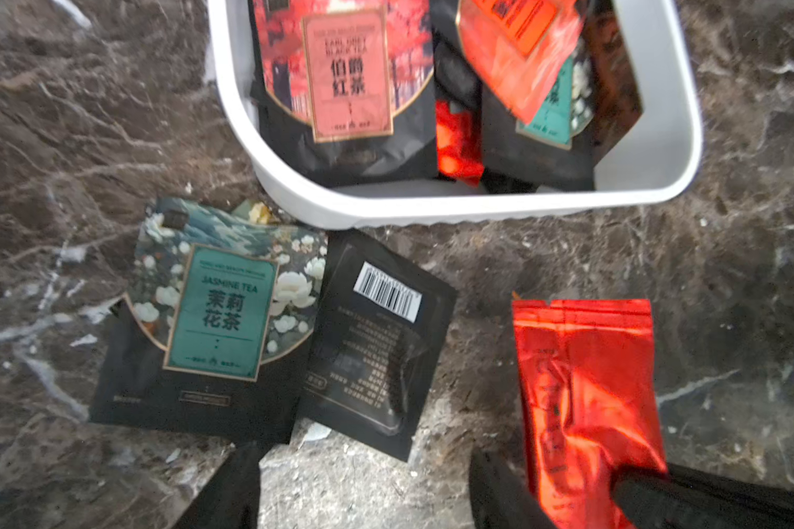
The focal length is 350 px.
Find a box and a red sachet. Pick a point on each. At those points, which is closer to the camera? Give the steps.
Box: pixel (645, 171), depth ≈ 19.7 cm
Red sachet: pixel (586, 344), depth ≈ 12.6 cm
Depths: 12.6 < 19.7
Closer to the camera: red sachet
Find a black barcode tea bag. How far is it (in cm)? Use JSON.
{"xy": [387, 305], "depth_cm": 18.4}
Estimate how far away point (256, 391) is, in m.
0.148
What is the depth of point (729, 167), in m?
0.307
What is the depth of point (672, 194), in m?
0.174
